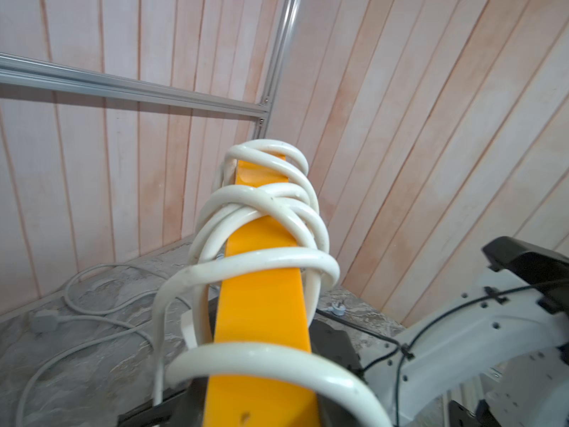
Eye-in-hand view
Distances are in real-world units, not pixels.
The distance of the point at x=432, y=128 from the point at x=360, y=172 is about 0.191m.
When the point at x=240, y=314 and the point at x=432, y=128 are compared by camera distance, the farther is the point at x=432, y=128.
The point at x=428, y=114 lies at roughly 0.630m from the camera.
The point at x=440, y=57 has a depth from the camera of 0.597m.
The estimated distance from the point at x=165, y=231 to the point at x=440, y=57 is 0.789m.
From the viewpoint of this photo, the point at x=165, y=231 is 0.639m away.
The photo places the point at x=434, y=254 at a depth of 0.691m.
